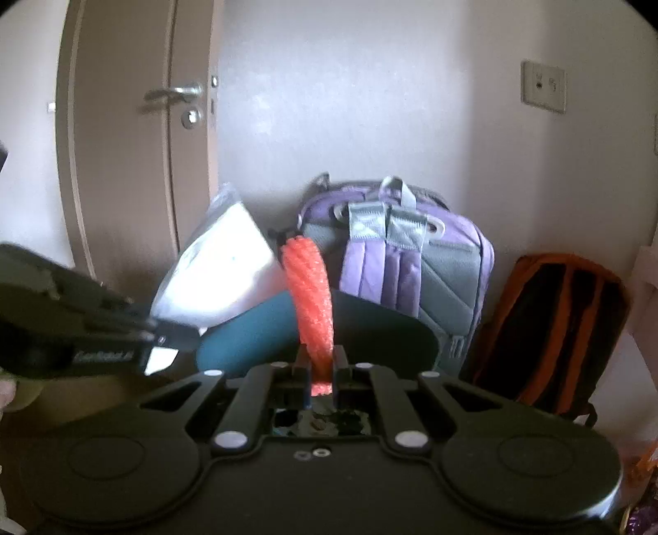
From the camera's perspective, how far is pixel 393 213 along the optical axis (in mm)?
383

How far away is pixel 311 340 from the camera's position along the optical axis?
0.416ft

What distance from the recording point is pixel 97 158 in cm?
70.8

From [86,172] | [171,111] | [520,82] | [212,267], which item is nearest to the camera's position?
[212,267]

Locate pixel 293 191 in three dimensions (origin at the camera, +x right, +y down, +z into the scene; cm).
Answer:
(-7.3, -20.8, 68.5)

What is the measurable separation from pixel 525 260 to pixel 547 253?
43 mm

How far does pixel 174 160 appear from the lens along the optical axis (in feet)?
2.139

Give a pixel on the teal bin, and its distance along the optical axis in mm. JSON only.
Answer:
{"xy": [370, 329], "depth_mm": 410}

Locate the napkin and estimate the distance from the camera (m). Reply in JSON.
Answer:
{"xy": [222, 276], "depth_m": 0.174}

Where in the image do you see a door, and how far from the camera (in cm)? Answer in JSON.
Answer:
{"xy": [132, 144], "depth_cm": 66.1}

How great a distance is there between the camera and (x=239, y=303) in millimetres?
186

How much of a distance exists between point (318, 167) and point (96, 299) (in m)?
0.559

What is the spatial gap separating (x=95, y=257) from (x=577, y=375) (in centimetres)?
142.9

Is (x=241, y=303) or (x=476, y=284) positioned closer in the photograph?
(x=241, y=303)

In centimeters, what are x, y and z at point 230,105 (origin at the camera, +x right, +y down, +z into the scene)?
(-24.3, -45.3, 66.5)

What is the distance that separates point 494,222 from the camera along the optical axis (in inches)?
19.41

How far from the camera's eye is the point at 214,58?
530mm

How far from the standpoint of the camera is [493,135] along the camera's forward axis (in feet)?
1.415

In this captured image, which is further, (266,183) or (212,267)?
(266,183)

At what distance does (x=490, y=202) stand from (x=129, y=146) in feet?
2.959

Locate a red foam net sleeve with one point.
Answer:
(311, 288)
